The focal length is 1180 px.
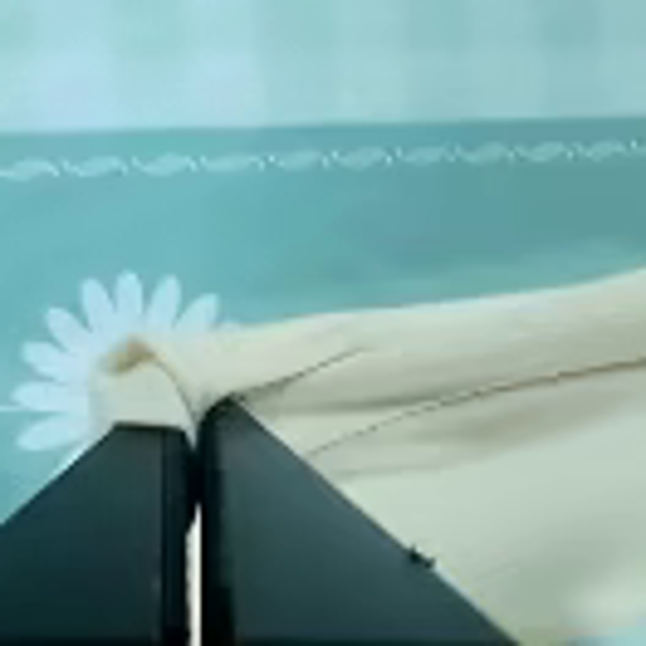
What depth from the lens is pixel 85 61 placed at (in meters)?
0.56

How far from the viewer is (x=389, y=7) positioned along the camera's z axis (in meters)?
0.61

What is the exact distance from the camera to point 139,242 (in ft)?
1.83

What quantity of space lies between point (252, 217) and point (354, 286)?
2.44 inches

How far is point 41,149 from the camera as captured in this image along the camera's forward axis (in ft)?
1.80

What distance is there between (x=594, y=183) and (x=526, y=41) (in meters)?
0.08

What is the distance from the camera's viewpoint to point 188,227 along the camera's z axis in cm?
56.8

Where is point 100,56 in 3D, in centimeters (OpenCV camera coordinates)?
(-10.9, -13.1, 56.4)

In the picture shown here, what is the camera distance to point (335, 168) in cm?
59.5

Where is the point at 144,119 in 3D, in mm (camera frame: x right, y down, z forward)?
(-87, -99, 567)

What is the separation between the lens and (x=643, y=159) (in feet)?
2.13

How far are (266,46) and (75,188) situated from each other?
124mm

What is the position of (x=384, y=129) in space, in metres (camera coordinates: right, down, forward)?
(0.031, -0.099, 0.605)

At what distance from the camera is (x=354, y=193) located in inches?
23.50

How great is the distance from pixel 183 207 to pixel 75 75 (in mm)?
83

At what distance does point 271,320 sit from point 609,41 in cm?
24.8

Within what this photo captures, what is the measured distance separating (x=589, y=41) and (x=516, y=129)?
69 millimetres

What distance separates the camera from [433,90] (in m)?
0.62
